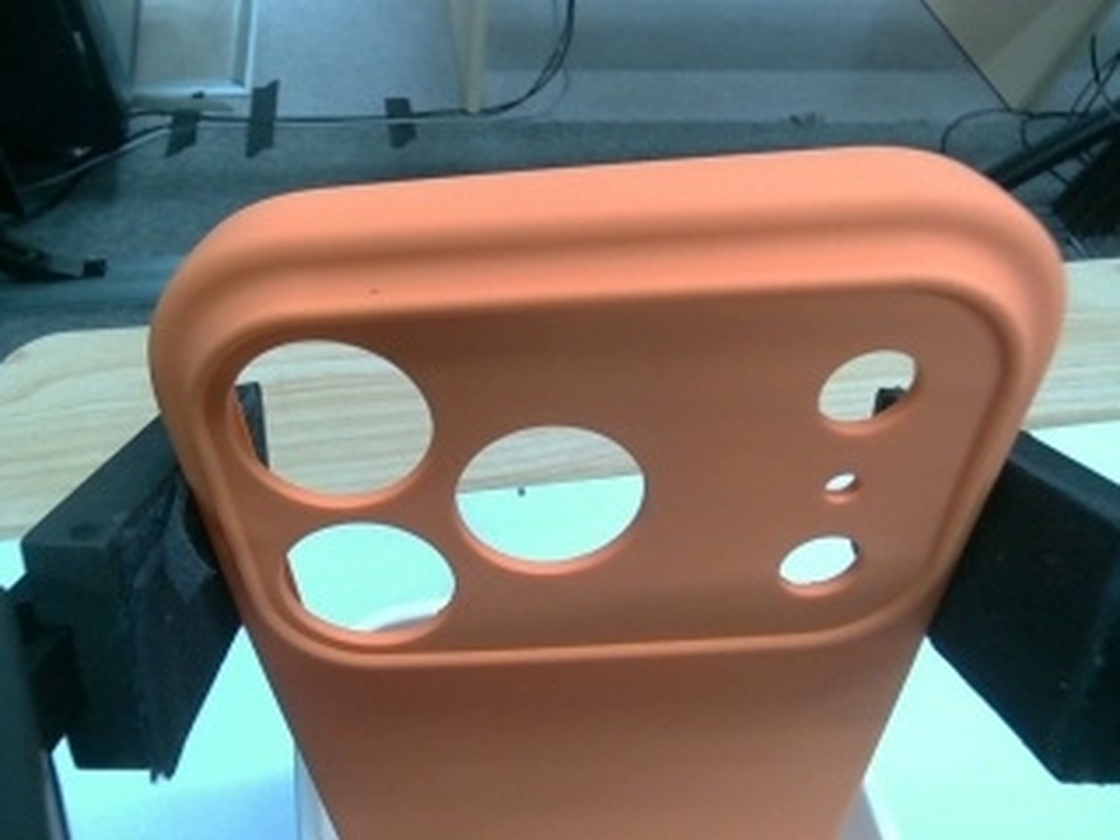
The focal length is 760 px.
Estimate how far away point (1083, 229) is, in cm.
129.8
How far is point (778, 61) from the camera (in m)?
1.63
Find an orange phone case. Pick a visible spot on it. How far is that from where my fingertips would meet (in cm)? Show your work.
Where the fingertips would meet: at (554, 433), depth ≈ 11.2 cm
Orange phone case: at (638, 691), depth ≈ 8.8 cm
Forward = object depth − fingertip depth = 8.8 − 11.2 = -2.4 cm
Right of the fingertips ≈ 0.8 cm
Down from the fingertips ≈ 2.9 cm
Total distance = √(forward² + right² + down²) = √((-2.4)² + 0.8² + 2.9²) = 3.8 cm
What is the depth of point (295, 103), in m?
1.48
